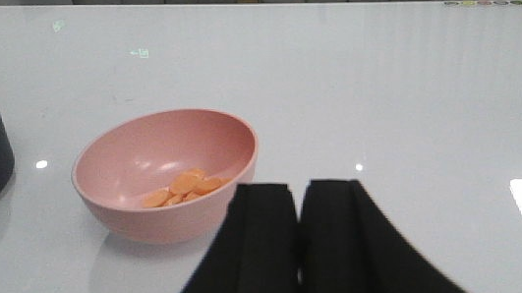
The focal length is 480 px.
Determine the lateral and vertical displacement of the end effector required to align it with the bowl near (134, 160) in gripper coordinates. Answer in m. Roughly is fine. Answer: left by 0.13 m, then down by 0.13 m
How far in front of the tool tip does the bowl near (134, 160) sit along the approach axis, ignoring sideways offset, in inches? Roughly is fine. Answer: 10 in
